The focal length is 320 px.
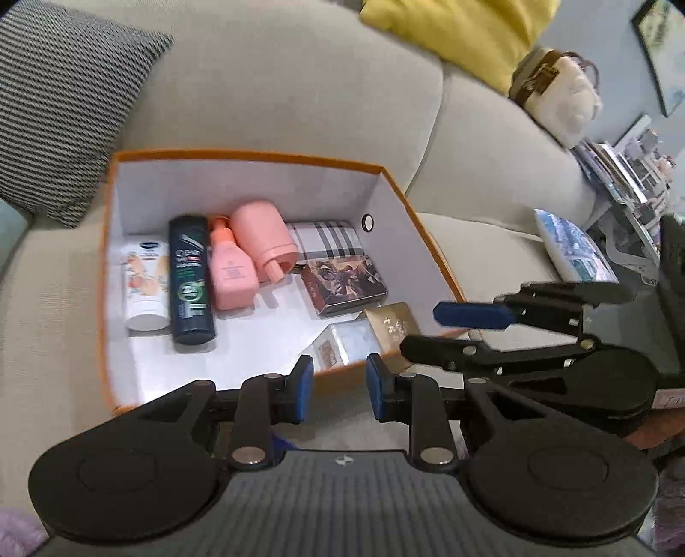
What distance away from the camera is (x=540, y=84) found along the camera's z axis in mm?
568

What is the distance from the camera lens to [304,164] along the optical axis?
0.309 meters

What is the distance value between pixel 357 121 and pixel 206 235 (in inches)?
11.54

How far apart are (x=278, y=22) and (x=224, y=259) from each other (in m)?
0.326

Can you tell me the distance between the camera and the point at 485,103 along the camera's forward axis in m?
0.525

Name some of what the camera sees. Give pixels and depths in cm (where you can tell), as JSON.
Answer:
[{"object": "gold box", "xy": [394, 321], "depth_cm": 33.1}, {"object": "small clear box", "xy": [343, 347]}, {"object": "sofa", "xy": [300, 86], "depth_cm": 37.6}, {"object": "pink bottle", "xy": [231, 274], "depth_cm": 27.9}, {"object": "pink container", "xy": [263, 238], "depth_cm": 30.6}, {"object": "houndstooth cushion", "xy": [64, 99]}]

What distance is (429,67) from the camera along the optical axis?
442mm

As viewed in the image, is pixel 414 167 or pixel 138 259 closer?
pixel 138 259

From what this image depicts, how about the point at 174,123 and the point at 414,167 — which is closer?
the point at 174,123

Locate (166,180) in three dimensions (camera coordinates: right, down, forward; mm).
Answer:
(-166, -99, 251)

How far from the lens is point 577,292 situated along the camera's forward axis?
0.514 ft

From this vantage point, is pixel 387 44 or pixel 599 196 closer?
pixel 387 44

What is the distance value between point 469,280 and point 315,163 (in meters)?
0.349

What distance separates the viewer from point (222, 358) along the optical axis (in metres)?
0.274

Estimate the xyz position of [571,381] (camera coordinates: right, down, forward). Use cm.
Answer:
(8.9, 3.7, 9.9)

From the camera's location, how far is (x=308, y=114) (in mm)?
408

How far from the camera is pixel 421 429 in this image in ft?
0.226

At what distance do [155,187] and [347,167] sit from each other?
0.664 feet
